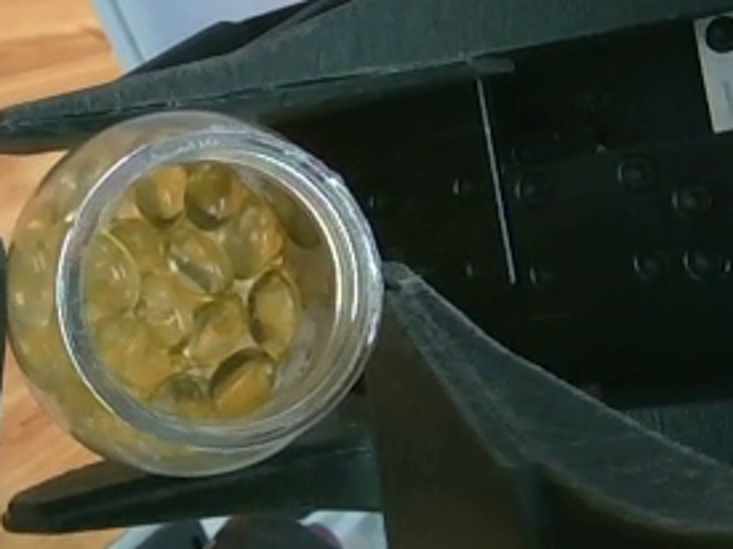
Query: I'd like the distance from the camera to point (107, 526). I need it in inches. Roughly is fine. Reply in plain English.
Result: The range from the camera to point (107, 526) is 6in.
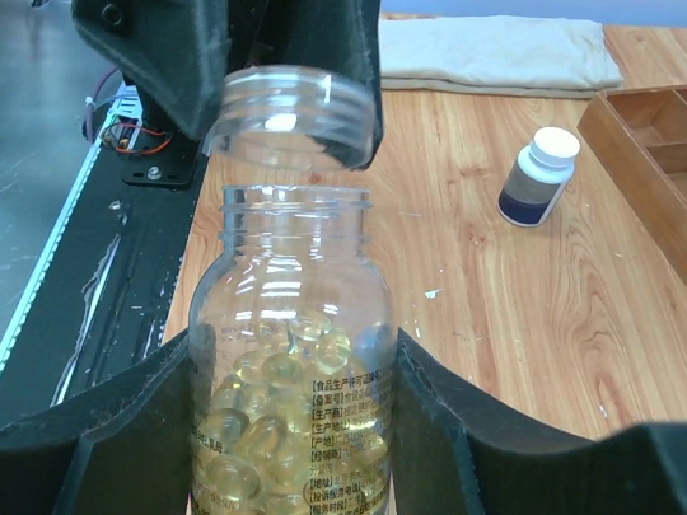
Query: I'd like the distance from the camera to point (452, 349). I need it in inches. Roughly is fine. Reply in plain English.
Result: The range from the camera to point (452, 349) is 16in.
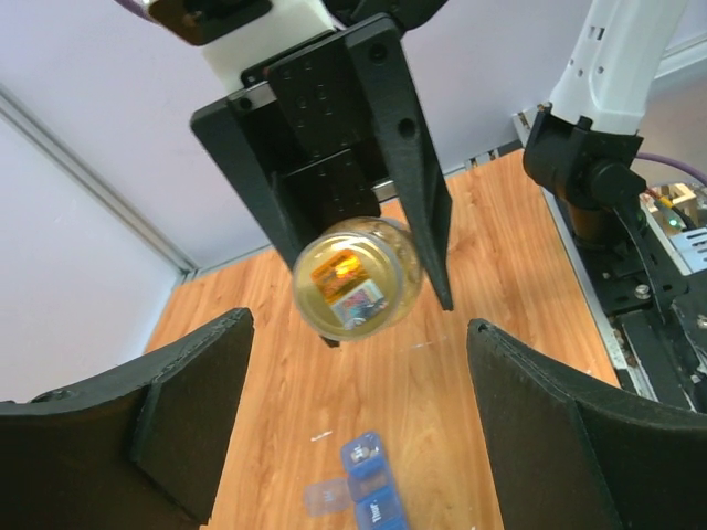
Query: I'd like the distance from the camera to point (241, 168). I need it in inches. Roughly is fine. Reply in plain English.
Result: The range from the camera to point (241, 168) is 8in.
